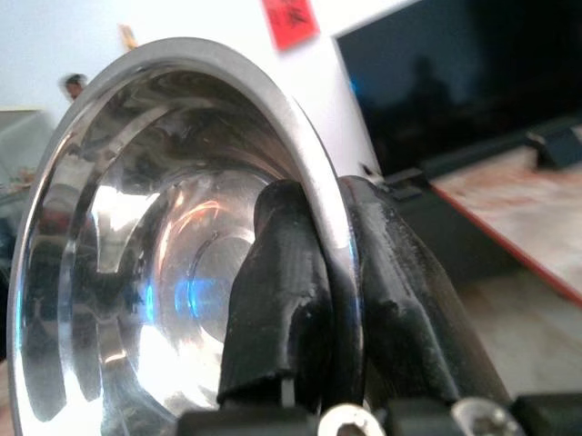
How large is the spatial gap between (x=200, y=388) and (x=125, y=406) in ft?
0.098

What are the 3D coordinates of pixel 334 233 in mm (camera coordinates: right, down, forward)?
(8, 4, 63)

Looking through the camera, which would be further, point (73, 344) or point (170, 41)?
point (73, 344)

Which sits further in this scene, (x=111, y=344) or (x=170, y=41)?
(x=111, y=344)

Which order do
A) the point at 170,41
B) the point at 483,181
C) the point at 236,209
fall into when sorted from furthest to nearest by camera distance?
the point at 483,181 > the point at 236,209 > the point at 170,41

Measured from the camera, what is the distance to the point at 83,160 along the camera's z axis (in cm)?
13.9

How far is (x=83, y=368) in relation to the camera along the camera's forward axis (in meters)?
0.147

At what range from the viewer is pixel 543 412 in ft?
0.181

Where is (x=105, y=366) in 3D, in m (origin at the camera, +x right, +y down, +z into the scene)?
(-0.075, 0.063, 0.148)

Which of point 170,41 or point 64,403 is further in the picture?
point 64,403

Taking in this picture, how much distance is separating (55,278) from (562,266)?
485 millimetres

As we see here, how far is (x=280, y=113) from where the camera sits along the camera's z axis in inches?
2.84

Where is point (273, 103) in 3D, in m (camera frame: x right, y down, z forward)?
(-0.003, -0.022, 0.073)

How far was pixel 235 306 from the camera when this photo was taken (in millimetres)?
60

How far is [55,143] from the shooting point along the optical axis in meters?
0.131

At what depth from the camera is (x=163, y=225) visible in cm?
15.2

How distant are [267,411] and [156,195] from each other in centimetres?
11.4

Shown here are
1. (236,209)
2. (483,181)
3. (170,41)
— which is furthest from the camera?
(483,181)

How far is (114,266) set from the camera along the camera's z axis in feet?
0.504

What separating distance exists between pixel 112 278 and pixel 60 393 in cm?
4.6

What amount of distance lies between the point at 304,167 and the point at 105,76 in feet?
0.264

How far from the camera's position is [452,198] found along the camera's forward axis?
0.788 meters

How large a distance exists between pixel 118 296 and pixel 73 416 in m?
0.046
